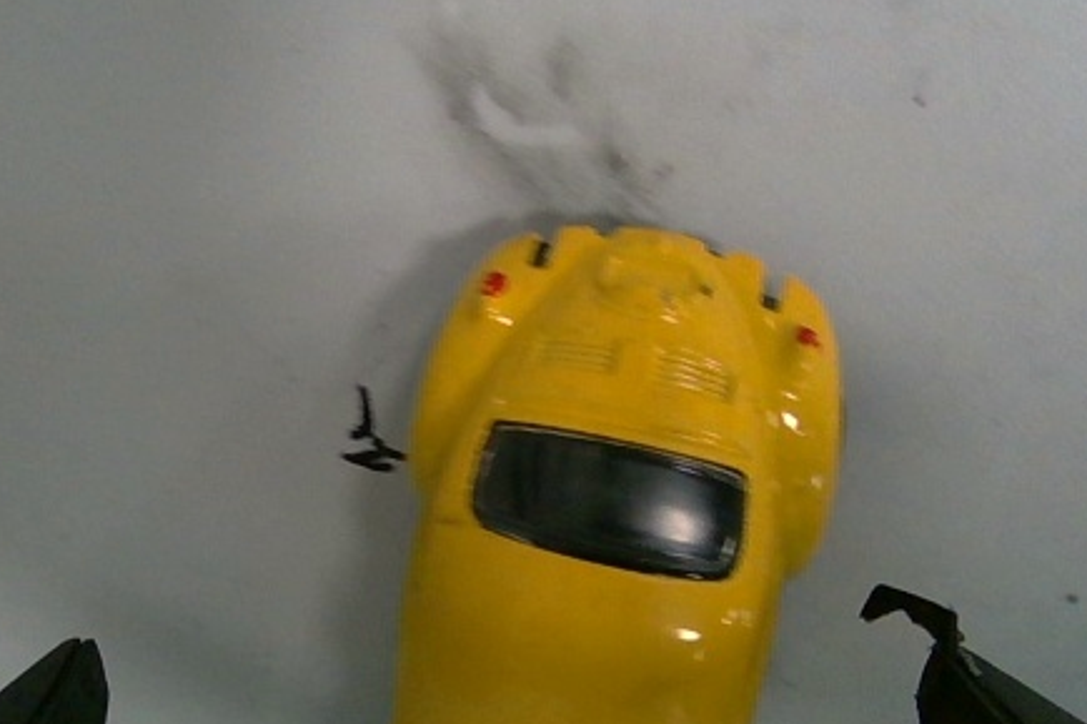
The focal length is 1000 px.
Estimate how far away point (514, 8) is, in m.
0.104
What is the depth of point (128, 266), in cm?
12.6
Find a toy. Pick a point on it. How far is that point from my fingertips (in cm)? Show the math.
Where the fingertips would meet: at (487, 646), depth ≈ 10.2 cm
Toy: at (627, 432), depth ≈ 9.2 cm
Ahead = object depth − fingertip depth = 9.2 − 10.2 = -1.0 cm
Right of the fingertips ≈ 1.2 cm
Down from the fingertips ≈ -2.2 cm
Distance = √(ahead² + right² + down²) = √((-1.0)² + 1.2² + (-2.2)²) = 2.7 cm
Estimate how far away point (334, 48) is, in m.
0.110
